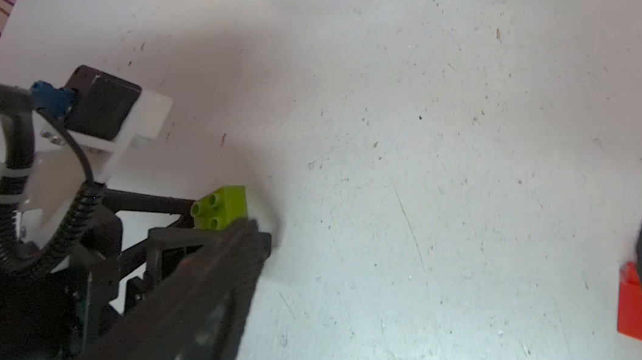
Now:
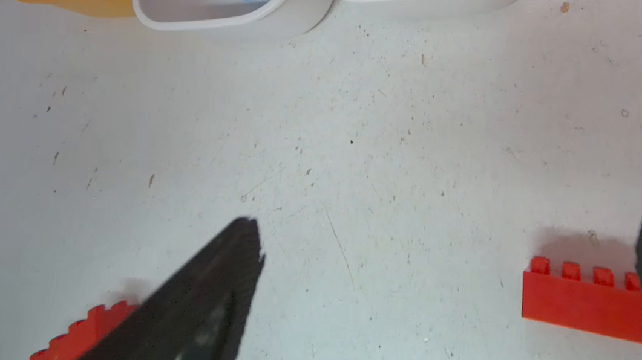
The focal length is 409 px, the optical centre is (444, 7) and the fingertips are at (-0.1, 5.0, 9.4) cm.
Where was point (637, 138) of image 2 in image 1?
out of view
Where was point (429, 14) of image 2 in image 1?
out of view
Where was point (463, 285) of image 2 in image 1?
[543, 281]
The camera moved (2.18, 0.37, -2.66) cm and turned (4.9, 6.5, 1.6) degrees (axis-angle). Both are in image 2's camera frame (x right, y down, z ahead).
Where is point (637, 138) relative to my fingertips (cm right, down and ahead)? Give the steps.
In image 1: out of view, so can't triangulate
Depth ≈ 24.7 cm
Right of the camera ≈ 11.7 cm
Down from the camera ≈ 7.5 cm
Offset = (right, down, depth) − fingertips = (11.7, 7.5, 24.7) − (-0.1, 5.0, 9.4) = (11.8, 2.5, 15.3) cm
If I closed now, would that point be between the fingertips? no
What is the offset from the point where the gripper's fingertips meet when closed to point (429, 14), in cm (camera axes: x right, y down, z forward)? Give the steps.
In image 1: out of view, so can't triangulate
Depth ≈ 29.9 cm
Right of the camera = (x − centre x) × depth / focal length = (429 − 444) × 29.9 / 409 = -1.1 cm
Down from the camera = (y − centre y) × depth / focal length = (14 − 7) × 29.9 / 409 = 0.5 cm
Offset = (right, down, depth) − fingertips = (-1.1, 0.5, 29.9) − (-0.1, 5.0, 9.4) = (-1.0, -4.5, 20.5) cm
If I closed now, would that point be between the fingertips? no
